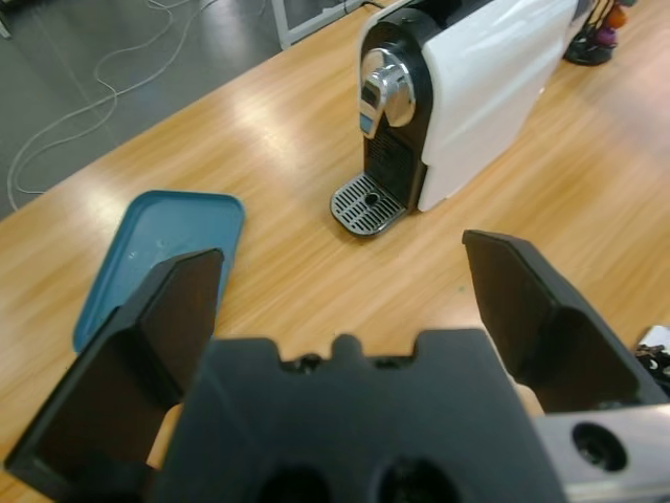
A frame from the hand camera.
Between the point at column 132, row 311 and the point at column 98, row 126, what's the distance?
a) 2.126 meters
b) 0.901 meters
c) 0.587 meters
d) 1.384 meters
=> a
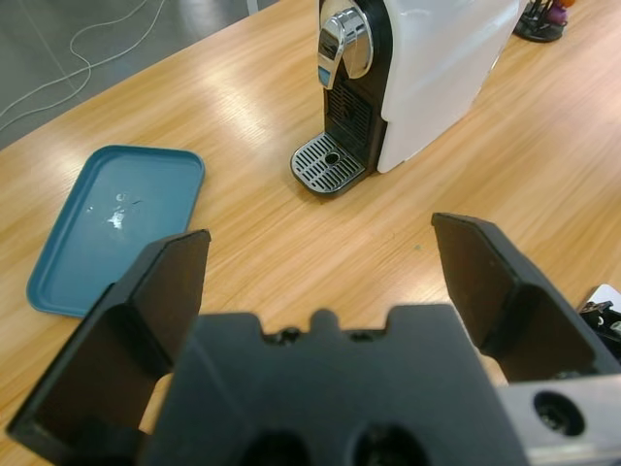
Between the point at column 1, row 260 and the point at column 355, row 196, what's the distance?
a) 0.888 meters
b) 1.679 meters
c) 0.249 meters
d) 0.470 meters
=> d
